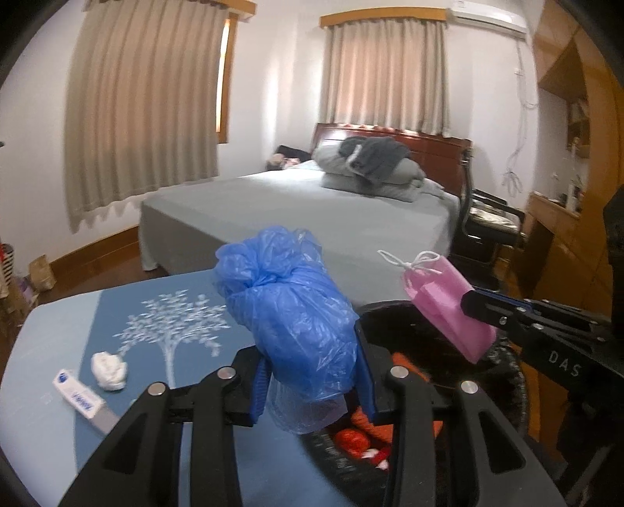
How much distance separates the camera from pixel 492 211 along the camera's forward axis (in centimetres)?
137.8

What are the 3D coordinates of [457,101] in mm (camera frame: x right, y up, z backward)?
(1415, 1596, -1584)

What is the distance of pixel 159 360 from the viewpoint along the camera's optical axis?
0.27 meters

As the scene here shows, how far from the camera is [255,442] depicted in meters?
0.19

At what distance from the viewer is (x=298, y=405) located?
0.11 m

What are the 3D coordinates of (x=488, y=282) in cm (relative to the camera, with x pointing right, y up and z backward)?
(129.6, -12.0, -140.6)

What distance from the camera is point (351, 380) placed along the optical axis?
0.293ft

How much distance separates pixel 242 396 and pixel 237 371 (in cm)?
1.2

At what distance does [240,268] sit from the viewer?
9.4cm

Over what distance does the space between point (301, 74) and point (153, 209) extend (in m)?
2.58

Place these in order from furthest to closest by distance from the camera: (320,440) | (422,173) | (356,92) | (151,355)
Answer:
(356,92), (422,173), (151,355), (320,440)

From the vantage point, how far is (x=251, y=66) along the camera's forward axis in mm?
1956

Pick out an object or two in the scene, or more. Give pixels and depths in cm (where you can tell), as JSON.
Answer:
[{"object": "bin", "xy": [519, 374]}, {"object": "blue bag", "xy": [289, 316], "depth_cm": 8.6}]

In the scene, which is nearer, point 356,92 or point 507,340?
point 507,340

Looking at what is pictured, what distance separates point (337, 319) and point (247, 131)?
2849 mm

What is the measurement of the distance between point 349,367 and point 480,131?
8.369 feet

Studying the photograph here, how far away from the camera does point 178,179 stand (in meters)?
1.83

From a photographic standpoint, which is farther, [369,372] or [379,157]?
[379,157]
